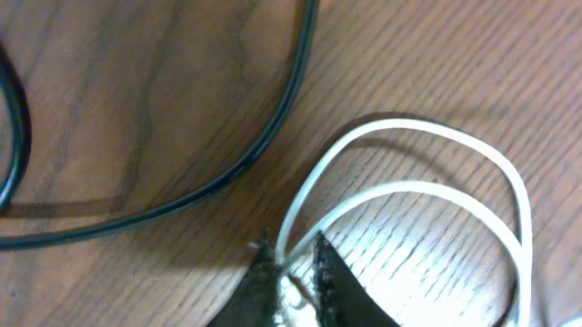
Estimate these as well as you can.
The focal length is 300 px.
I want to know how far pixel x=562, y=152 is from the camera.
about 11.1 cm
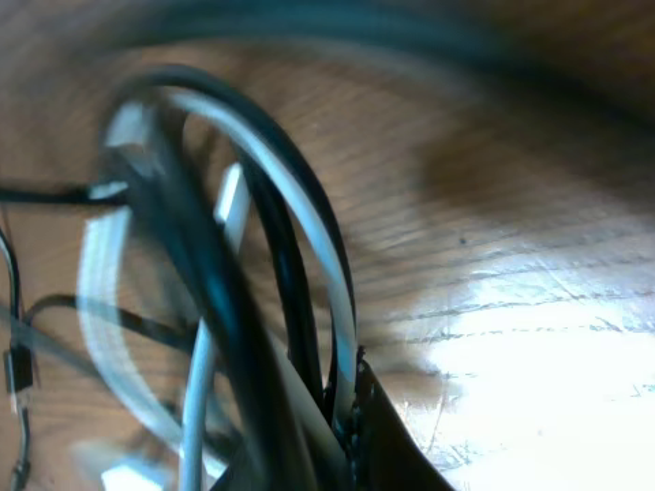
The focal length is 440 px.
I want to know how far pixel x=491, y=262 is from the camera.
about 13.4 cm
